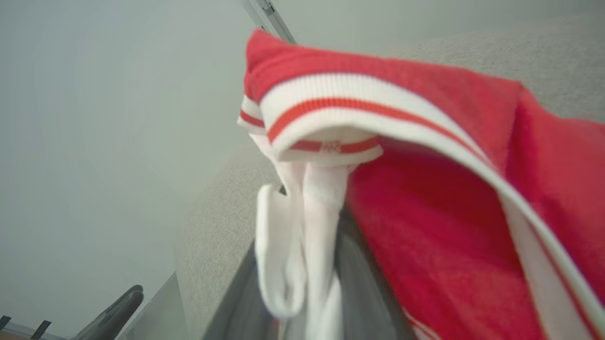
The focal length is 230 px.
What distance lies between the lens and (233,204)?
355mm

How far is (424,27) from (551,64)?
410mm

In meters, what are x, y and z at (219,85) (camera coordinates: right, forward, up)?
(-0.209, 0.590, 0.213)

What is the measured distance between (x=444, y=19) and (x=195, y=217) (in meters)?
0.652

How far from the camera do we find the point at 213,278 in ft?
0.884

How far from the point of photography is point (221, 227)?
328 mm

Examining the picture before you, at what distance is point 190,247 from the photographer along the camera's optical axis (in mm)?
355

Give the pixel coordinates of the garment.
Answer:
(425,189)

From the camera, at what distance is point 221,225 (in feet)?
1.090

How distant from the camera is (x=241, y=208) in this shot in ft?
1.088

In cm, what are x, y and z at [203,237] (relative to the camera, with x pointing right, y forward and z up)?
(-14.6, 34.5, -10.3)

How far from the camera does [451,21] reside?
1.594 ft

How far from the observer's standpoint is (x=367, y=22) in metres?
0.596

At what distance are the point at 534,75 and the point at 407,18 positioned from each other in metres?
0.437
